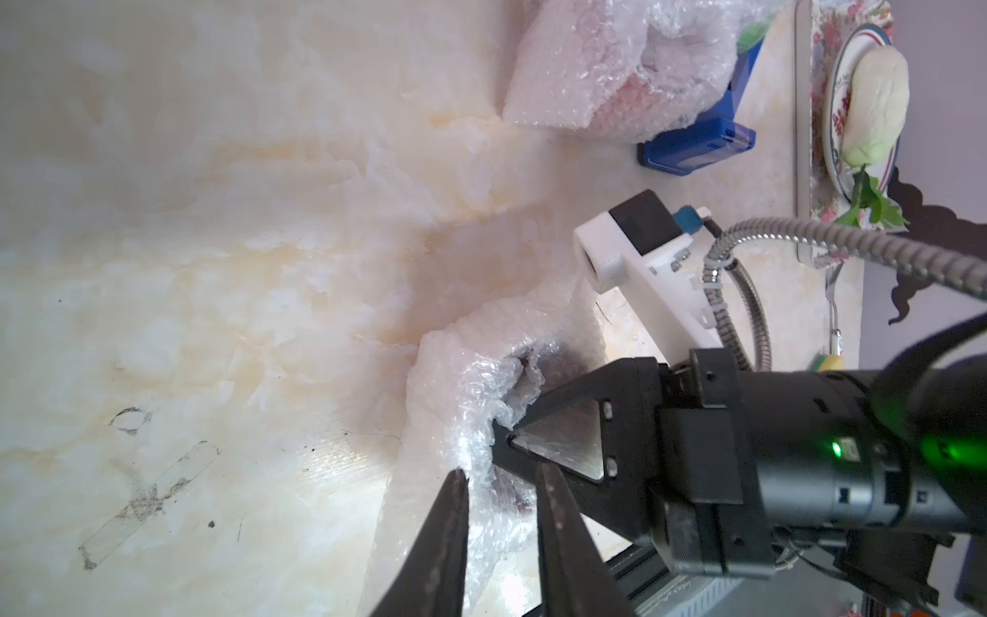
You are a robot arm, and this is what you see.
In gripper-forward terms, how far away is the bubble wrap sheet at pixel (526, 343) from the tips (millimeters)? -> roughly 76 millimeters
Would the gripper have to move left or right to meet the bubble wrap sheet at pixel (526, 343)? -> right
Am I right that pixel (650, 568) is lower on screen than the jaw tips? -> yes
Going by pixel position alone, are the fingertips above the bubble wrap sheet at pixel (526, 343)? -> no
